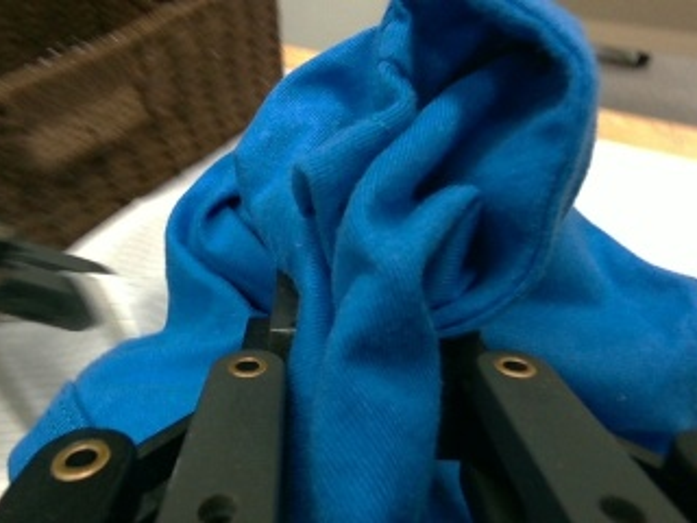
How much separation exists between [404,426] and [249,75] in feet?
1.204

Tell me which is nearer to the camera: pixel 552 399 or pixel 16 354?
pixel 552 399

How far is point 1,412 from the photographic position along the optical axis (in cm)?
21.7

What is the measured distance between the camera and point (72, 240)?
303 millimetres

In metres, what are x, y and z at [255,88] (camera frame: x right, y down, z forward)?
(-0.078, -0.145, 0.391)

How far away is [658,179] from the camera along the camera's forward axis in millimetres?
349

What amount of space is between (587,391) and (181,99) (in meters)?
0.323

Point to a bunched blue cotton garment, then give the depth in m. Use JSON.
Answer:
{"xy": [438, 219], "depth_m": 0.077}

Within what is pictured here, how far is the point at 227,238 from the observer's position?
130 millimetres

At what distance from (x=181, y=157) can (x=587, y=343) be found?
0.327m

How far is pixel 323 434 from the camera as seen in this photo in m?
0.067

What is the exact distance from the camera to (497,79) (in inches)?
3.20

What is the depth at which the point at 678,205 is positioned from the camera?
0.328m

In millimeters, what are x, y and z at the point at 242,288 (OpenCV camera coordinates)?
(-29, 8, 129)

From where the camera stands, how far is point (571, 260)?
3.81 inches

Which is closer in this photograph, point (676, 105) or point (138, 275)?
point (138, 275)

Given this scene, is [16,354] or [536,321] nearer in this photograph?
[536,321]
